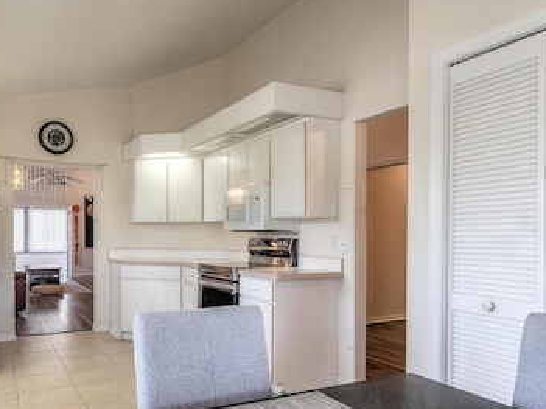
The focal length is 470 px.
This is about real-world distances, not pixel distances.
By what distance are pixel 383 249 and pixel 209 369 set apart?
210 inches

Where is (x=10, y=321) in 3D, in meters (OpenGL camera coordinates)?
(-2.89, -1.28, -4.82)

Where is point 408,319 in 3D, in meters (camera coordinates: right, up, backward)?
(0.76, -0.66, -2.70)

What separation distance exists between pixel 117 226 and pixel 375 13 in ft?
11.9

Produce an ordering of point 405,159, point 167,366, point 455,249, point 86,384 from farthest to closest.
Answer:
point 405,159 > point 86,384 > point 455,249 > point 167,366

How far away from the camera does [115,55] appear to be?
4.51 metres

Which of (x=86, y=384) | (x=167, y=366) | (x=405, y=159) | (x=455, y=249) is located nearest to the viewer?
(x=167, y=366)

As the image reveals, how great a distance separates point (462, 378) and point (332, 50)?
2.77m

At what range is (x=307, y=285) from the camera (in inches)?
140

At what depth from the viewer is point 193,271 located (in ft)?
15.4

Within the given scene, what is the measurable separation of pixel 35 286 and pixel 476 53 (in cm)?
883

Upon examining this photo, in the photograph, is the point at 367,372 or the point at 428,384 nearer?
the point at 428,384

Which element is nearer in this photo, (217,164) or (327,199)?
(327,199)

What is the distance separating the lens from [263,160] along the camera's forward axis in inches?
164

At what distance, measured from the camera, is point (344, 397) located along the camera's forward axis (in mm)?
1306

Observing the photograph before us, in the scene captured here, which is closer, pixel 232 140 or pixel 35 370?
pixel 35 370

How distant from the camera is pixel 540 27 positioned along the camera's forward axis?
2136 millimetres

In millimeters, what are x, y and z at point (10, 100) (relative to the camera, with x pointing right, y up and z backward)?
(-2883, 1137, -4970)

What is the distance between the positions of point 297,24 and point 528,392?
389cm

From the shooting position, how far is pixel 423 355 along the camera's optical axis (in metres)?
2.53

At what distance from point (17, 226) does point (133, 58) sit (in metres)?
8.61

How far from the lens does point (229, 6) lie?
13.9 feet

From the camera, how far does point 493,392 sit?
7.28 ft
